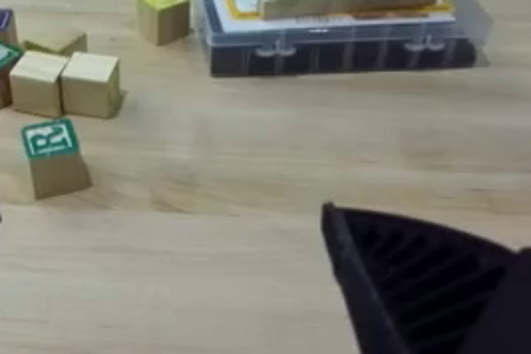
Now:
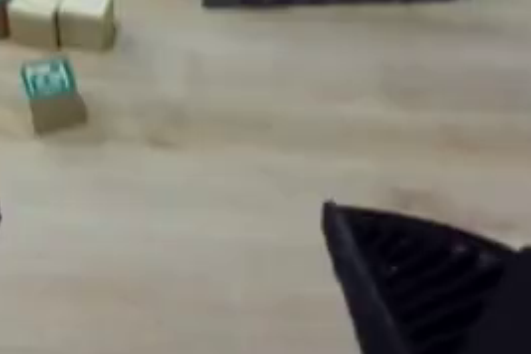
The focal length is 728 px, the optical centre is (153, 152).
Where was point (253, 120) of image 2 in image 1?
[266, 183]
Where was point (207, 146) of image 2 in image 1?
[218, 210]
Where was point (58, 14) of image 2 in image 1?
[62, 80]
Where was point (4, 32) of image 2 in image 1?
[6, 100]
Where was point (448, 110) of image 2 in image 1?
[473, 172]
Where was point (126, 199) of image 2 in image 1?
[131, 265]
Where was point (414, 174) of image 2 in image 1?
hidden
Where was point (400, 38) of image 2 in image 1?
[416, 104]
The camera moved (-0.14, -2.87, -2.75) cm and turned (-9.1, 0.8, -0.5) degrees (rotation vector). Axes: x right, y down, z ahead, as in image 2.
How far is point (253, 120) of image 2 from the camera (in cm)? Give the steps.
Match in image 1: (266, 183)
Lens distortion: small
With the camera's turn undone = (266, 183) rotated by (9.1, -0.8, 0.5) degrees = (256, 68)
Parallax in y = 68 − 120 = -52 px
Pixels from centre = 68 − 152 = -84 px
Depth = (focal length × move down − pixels from centre × move ahead) ÷ parallax = (728 × (-2.87) − (-84) × (-2.75)) ÷ (-52) = (-2089.36 − 231) ÷ (-52) = -2320.36 ÷ (-52) = 44.6 cm
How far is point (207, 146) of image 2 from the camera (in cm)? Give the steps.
Match in image 1: (218, 210)
Lens distortion: small
With the camera's turn undone = (218, 210) rotated by (9.1, -0.8, 0.5) degrees = (208, 95)
Parallax in y = 95 − 146 = -51 px
Pixels from centre = 95 − 152 = -57 px
Depth = (focal length × move down − pixels from centre × move ahead) ÷ parallax = (728 × (-2.87) − (-57) × (-2.75)) ÷ (-51) = (-2089.36 − 156.75) ÷ (-51) = -2246.11 ÷ (-51) = 44.0 cm
